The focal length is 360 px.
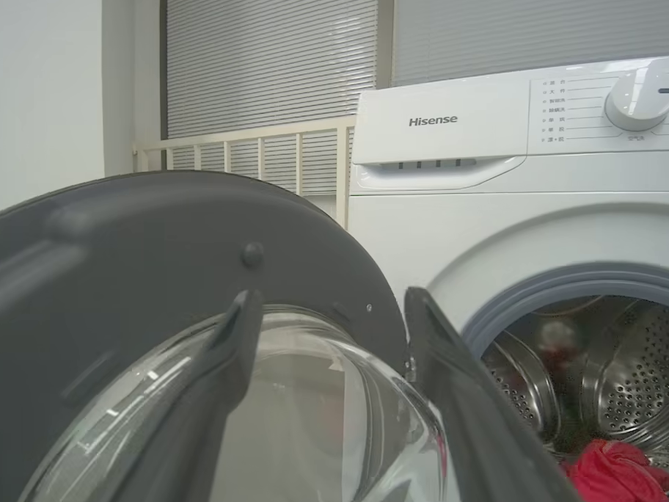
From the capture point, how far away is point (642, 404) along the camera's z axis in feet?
1.97

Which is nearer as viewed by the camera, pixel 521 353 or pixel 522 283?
pixel 522 283

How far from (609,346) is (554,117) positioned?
501mm

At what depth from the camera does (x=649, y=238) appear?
1.105 ft

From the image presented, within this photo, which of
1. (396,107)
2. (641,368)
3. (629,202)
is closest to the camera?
(629,202)

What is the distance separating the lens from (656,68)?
31.7 centimetres

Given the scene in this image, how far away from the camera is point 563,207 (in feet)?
1.17

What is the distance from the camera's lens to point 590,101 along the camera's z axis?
0.35 meters

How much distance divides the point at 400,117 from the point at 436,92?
0.157ft

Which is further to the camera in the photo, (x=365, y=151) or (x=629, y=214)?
(x=365, y=151)

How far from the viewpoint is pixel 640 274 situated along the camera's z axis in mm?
342

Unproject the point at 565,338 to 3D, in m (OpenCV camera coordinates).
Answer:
(0.446, 0.170, 0.681)

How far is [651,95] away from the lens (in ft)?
1.04

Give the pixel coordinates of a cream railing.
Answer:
[260, 136]

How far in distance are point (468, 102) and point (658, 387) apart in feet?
1.98

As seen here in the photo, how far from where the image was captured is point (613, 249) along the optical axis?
35.0 centimetres

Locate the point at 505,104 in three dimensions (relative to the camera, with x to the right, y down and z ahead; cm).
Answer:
(17.9, -15.4, 38.0)

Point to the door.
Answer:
(82, 278)

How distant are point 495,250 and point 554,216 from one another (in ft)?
0.22
